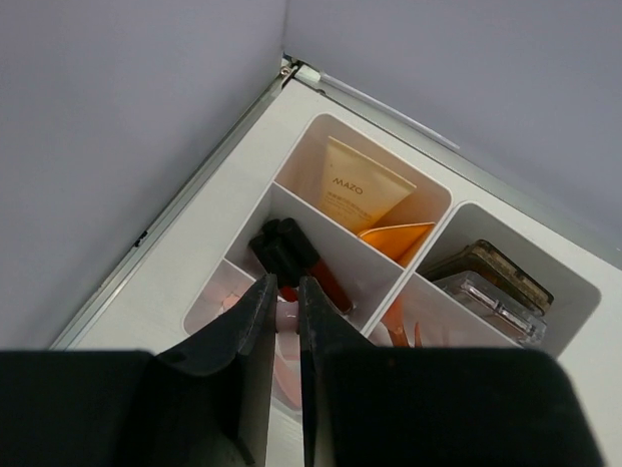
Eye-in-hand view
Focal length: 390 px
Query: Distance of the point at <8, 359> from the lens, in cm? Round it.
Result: 3 cm
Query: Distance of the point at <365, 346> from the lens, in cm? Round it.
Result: 8 cm
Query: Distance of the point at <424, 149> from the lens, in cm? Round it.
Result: 41 cm
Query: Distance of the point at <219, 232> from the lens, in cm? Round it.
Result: 34 cm
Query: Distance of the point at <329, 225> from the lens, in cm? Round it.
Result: 24 cm
